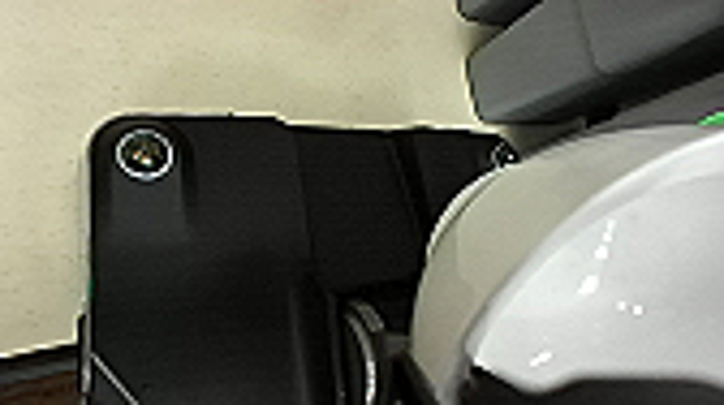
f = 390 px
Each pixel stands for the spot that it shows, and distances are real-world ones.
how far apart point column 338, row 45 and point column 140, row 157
60.1 centimeters
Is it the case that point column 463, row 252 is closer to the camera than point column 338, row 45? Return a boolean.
true
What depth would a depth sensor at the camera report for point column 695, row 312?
15.0 centimeters
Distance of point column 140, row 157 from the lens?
42.0 centimeters
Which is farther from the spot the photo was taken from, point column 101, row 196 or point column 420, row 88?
point column 420, row 88
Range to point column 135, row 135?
42.1 centimeters
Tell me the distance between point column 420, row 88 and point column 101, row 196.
76.5 centimeters
